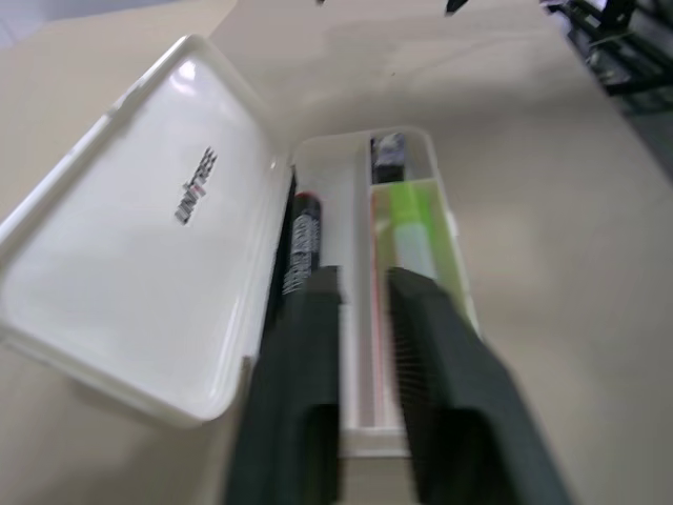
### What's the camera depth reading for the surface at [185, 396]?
144 millimeters

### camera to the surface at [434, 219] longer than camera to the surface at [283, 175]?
no

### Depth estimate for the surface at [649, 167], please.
229 millimeters

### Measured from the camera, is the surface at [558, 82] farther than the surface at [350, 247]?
yes

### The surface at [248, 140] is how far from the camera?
240 millimeters

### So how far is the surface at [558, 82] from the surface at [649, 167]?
114 millimeters

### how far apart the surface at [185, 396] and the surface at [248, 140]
150 millimeters

